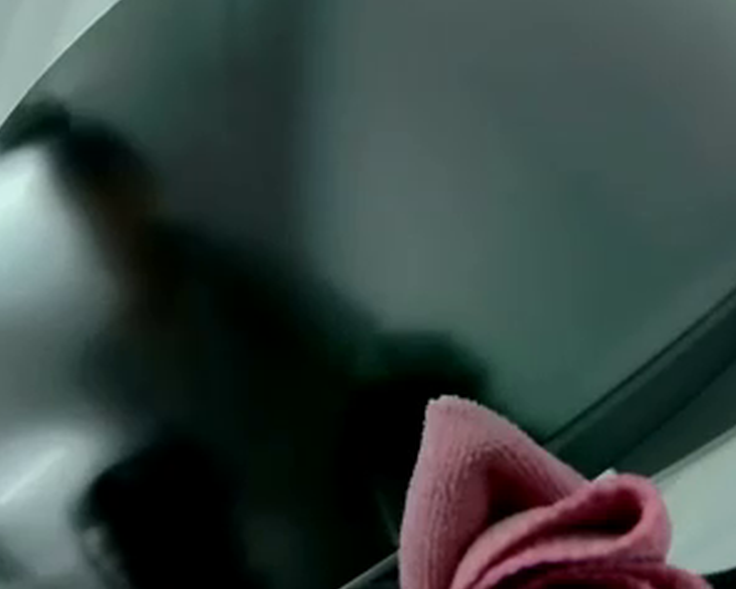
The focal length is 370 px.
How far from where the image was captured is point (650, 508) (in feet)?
0.181

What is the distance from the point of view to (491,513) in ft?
0.263

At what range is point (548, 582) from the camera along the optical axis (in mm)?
57

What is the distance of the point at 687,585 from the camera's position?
0.049m

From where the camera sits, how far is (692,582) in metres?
0.049

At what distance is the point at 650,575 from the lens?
52 mm

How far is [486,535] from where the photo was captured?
72 mm

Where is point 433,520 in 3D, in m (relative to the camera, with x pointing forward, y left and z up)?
(0.076, -0.014, -0.052)

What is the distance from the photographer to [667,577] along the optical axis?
2.01 inches

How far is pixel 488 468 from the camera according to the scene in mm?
81
